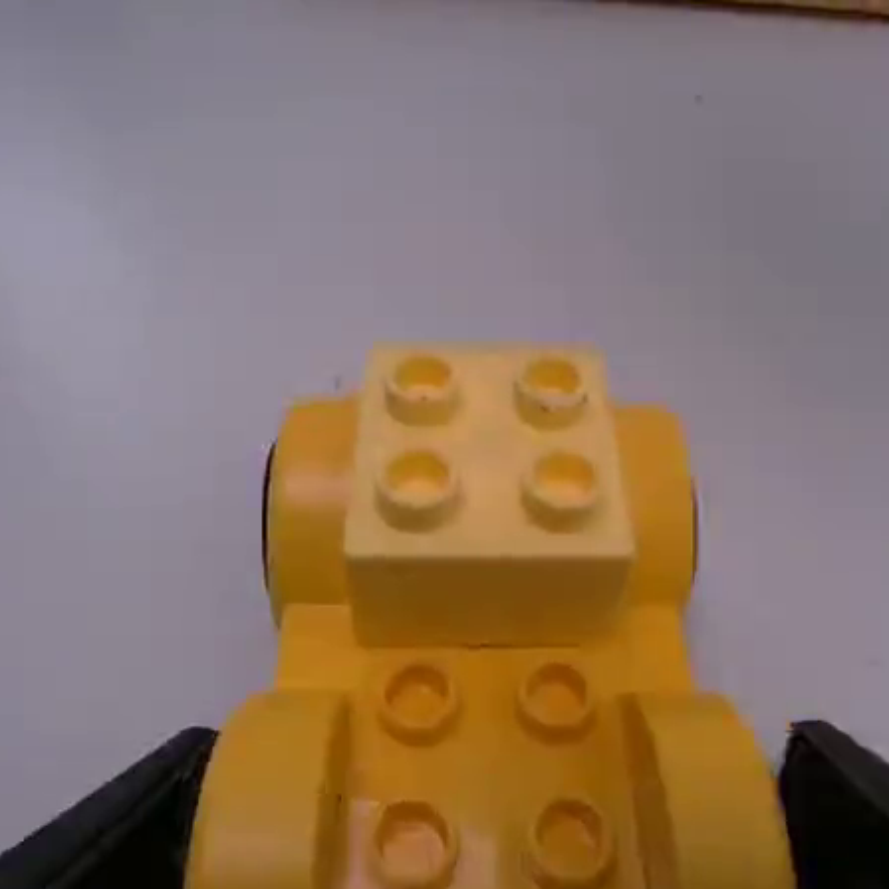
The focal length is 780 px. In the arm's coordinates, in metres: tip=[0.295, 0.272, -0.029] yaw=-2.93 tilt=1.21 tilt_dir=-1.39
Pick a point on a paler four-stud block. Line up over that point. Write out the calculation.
Paler four-stud block: pixel (491, 499)
Spot straight below the gripper: (508, 770)
Offset right in the image: about -0.004 m
Offset up in the image: about 0.021 m
Image right, in the arm's axes = (cos(yaw), sin(yaw)) = (cos(-2.93), sin(-2.93)) = (-0.978, -0.210)
Image up, in the arm's axes = (-sin(yaw), cos(yaw)) = (0.210, -0.978)
Move = offset right * image right + offset up * image up = -0.004 * (-0.978, -0.210) + 0.021 * (0.210, -0.978) = (0.008, -0.020) m
New position = tip + move = (0.295, 0.272) + (0.008, -0.020) = (0.303, 0.252) m
Length of the move = sqrt(0.008^2 + (-0.020)^2) = 0.022 m
Lined up before the move (within 0.02 m)? 0.022 >= 0.02, so no
